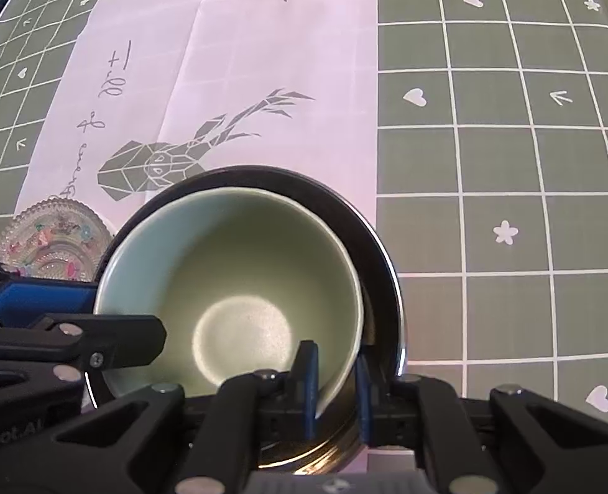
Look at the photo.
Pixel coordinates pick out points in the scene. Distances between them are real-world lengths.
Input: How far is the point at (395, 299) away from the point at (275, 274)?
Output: Roughly 52 millimeters
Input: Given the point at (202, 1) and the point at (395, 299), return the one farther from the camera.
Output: The point at (202, 1)
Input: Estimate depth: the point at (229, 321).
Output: Roughly 178 millimeters
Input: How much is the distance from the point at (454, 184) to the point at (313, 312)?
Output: Roughly 138 millimeters
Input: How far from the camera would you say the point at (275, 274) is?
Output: Roughly 173 millimeters
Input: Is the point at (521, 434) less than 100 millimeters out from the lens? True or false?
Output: True
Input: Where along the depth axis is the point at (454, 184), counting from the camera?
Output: Roughly 258 millimeters
